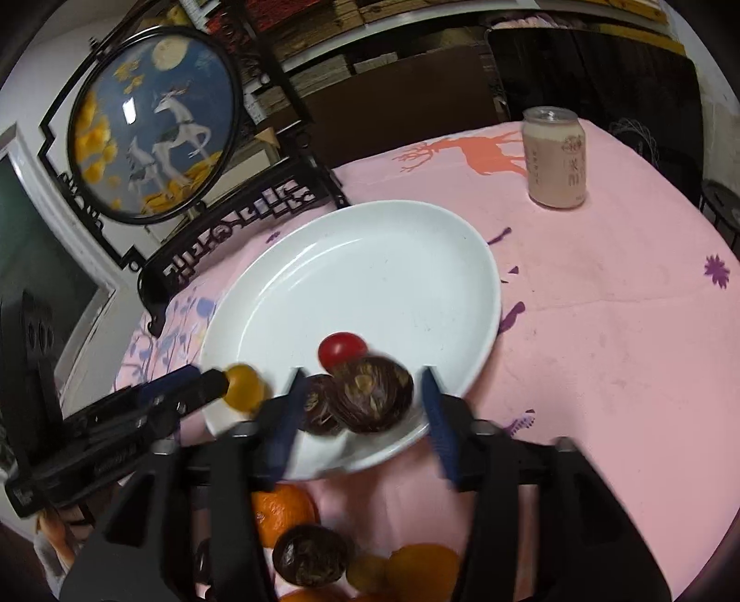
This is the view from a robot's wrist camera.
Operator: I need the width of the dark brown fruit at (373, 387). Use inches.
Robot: 1.3in
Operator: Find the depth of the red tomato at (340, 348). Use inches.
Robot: 7.0in
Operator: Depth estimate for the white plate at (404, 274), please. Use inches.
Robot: 9.3in
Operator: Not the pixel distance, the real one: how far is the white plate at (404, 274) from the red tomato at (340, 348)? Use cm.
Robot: 9.2cm
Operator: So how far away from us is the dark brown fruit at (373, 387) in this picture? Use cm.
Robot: 11.4cm
